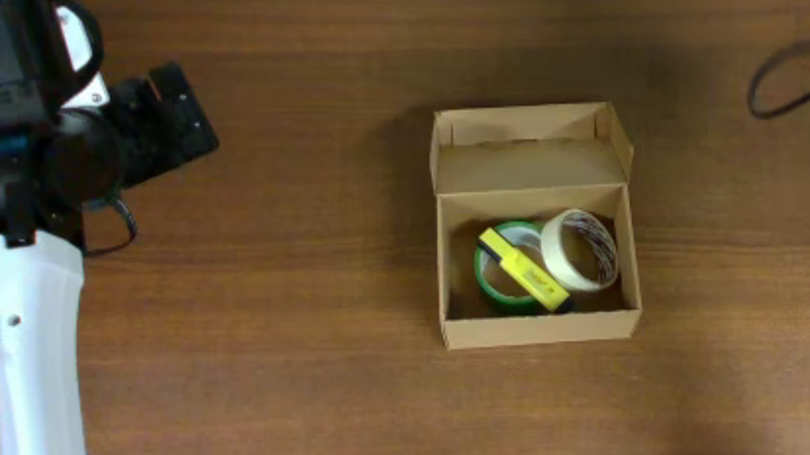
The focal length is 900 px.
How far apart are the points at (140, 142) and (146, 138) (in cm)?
0.5
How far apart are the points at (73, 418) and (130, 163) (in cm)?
21.3
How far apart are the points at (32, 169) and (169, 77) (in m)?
0.213
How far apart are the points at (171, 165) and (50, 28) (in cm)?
13.2
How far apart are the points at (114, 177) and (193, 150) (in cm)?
7.5
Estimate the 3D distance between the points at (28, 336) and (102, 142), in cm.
17.0
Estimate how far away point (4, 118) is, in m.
0.479
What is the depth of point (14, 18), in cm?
48.4
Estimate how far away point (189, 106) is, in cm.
62.8
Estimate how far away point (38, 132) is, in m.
0.446
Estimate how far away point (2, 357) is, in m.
0.406
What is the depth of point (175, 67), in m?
0.628
